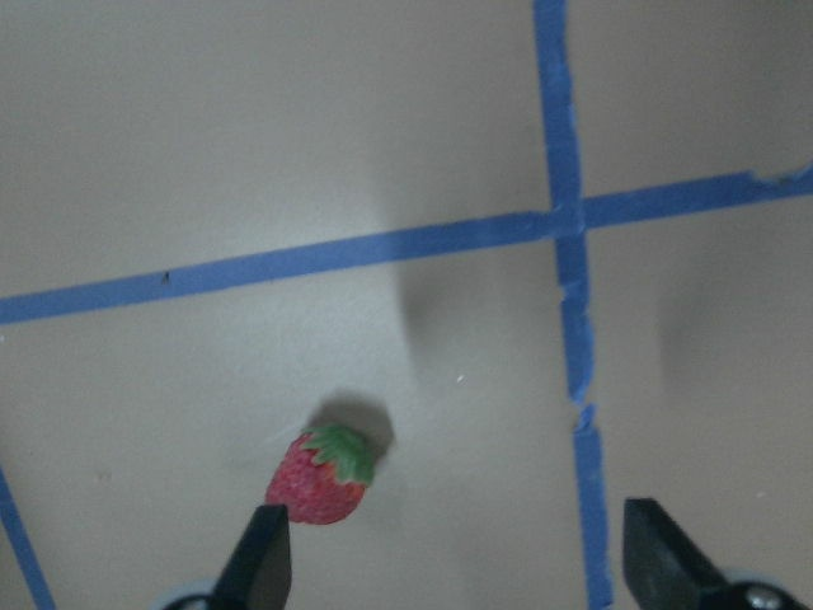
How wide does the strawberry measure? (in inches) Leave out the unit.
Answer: 1.2
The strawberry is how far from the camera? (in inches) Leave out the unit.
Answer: 8.0
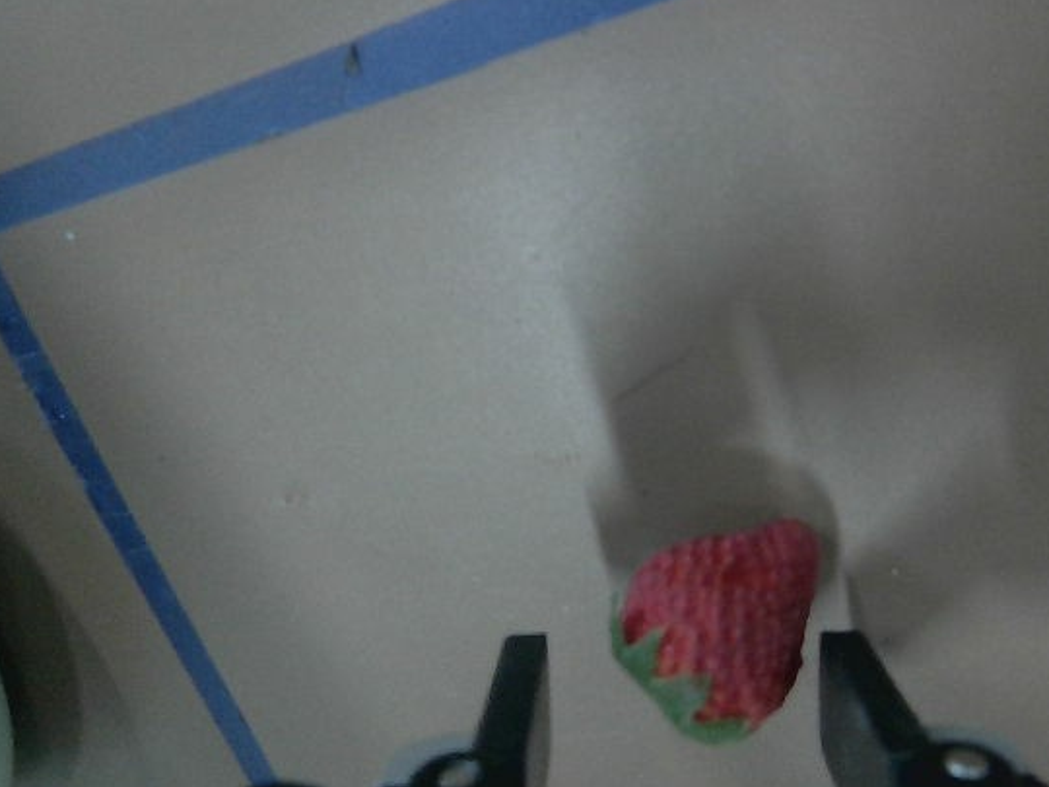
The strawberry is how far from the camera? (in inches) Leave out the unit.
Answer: 5.6
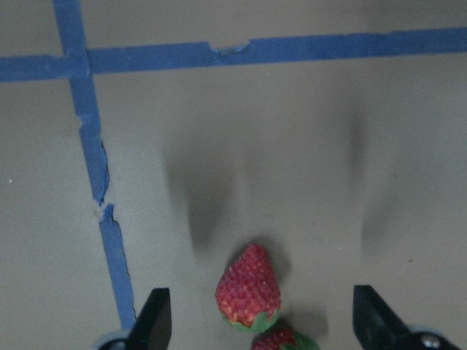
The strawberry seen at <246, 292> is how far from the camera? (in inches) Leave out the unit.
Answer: 6.1
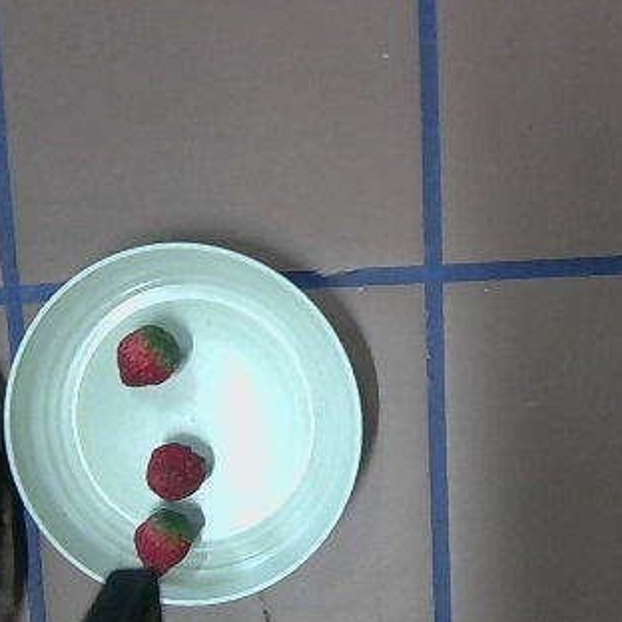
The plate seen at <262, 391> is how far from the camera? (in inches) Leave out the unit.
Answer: 20.1
